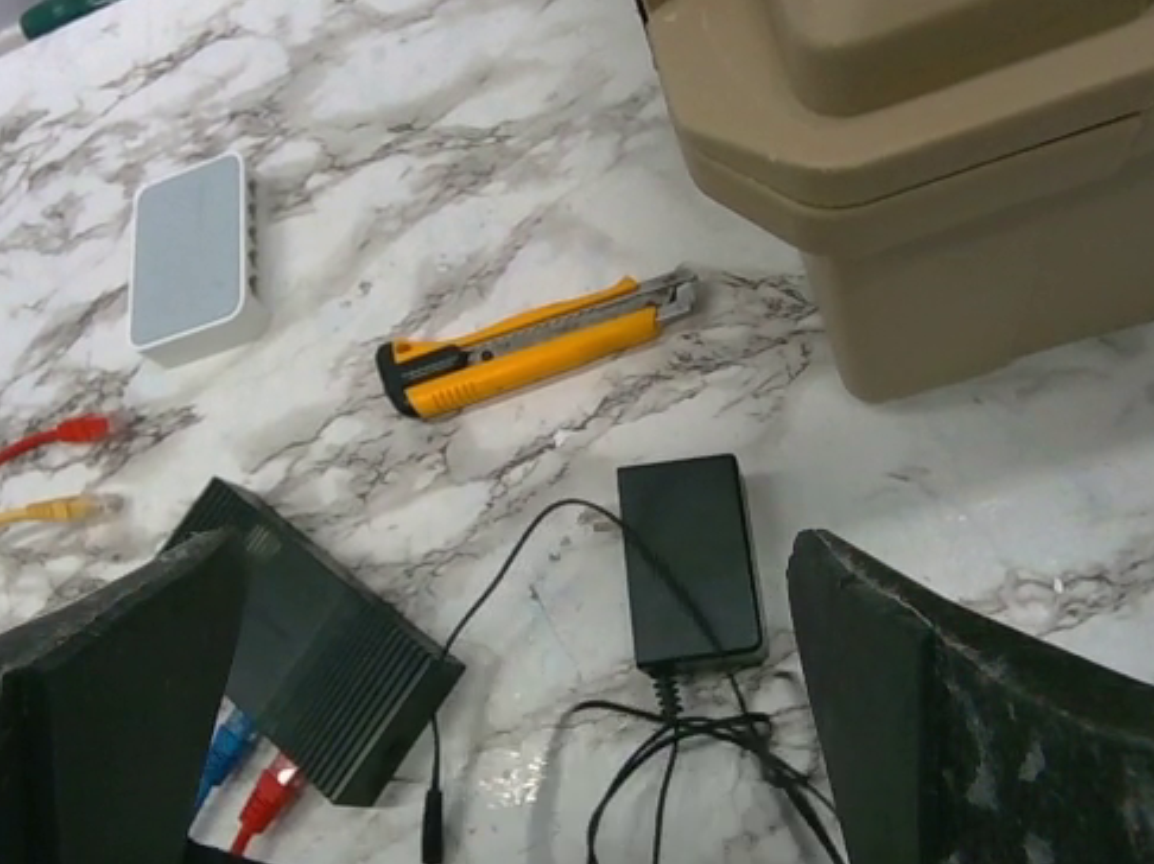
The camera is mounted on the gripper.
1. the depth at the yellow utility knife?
~15.8 inches
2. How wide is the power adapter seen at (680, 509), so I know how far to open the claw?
~1.7 inches
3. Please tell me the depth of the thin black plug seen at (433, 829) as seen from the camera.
~13.6 inches
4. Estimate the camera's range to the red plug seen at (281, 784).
~14.1 inches
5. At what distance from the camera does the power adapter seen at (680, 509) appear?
~13.0 inches
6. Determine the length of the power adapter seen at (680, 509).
~2.9 inches
